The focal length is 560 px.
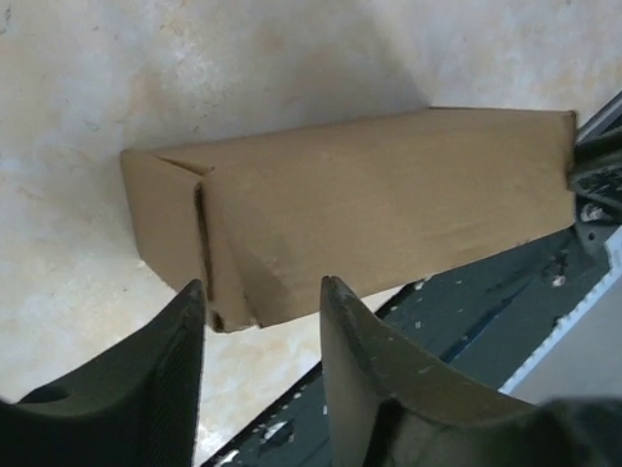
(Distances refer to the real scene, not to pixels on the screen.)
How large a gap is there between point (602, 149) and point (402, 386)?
0.202m

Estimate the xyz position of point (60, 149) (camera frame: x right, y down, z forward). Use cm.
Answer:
(-10.6, -3.6, 22.5)

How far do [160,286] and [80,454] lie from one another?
0.727ft

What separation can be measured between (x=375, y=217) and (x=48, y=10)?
154 millimetres

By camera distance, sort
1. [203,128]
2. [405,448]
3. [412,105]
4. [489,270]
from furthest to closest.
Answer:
[489,270], [412,105], [203,128], [405,448]

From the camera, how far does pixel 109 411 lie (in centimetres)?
6.1

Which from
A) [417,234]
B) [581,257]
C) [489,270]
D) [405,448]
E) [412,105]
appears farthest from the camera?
[581,257]

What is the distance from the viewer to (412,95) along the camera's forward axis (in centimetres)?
31.8

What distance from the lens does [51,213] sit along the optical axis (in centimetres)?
22.8

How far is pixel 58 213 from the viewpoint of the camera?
0.230 meters

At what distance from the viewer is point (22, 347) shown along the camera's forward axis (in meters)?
0.234

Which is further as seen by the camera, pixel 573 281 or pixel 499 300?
pixel 573 281

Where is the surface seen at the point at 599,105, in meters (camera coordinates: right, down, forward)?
(0.205, -0.091, 0.408)

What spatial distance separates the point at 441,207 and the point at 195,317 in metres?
0.122

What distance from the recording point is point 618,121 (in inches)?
16.51

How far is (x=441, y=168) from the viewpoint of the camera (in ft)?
0.688

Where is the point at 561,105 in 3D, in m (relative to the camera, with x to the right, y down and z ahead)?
(0.169, -0.087, 0.387)

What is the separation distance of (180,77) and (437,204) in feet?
0.417

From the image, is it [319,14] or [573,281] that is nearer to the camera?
[319,14]

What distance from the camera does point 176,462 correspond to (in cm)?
9.9

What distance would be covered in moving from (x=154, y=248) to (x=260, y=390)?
120mm

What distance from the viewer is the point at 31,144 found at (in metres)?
0.219

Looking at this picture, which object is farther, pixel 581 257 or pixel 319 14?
pixel 581 257
